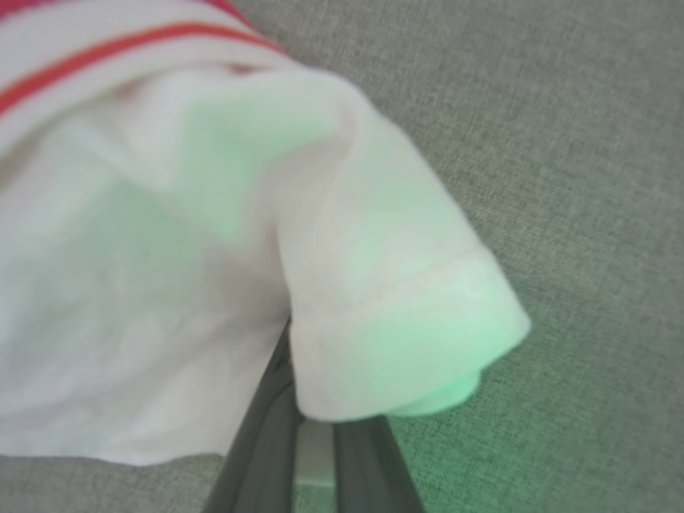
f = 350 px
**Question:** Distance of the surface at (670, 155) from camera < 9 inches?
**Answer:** Yep.

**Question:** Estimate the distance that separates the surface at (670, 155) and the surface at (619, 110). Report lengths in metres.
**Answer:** 0.029 metres.

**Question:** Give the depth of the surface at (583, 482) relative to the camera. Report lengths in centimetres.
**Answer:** 13.6 centimetres.

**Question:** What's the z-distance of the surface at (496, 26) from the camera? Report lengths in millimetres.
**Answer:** 140 millimetres.

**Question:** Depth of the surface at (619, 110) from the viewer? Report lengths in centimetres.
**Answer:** 14.6 centimetres.

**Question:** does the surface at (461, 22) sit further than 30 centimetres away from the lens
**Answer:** Nope.

